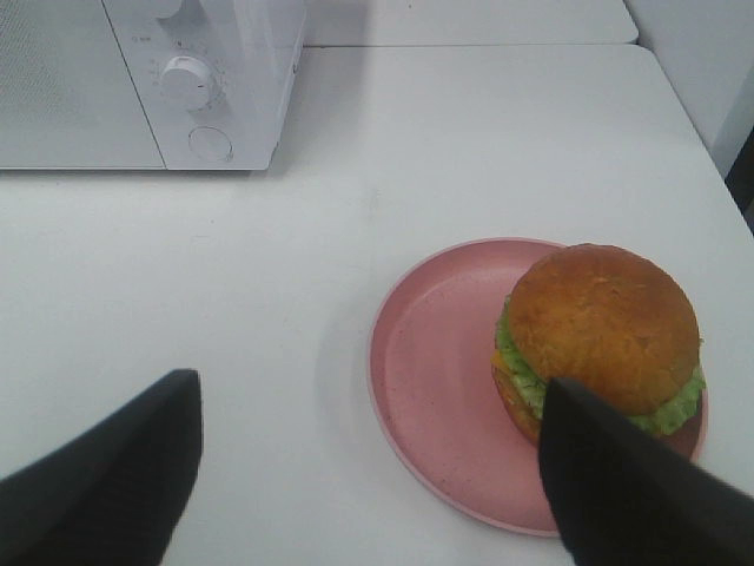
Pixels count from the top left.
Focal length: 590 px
Input: To center the pink plate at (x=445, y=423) on the gripper's axis, what sideways and vertical motion is required in cm? Just the number. Use signs: + is right and down.
Output: [4.7, 15.5]
Input: How much more must the gripper move forward for its fingers to be level with the burger in cm? Just the number.
Output: 17.6
Input: Determine the axial distance between the fingertips and the pink plate. (in cm) Just the number.
Output: 20.7
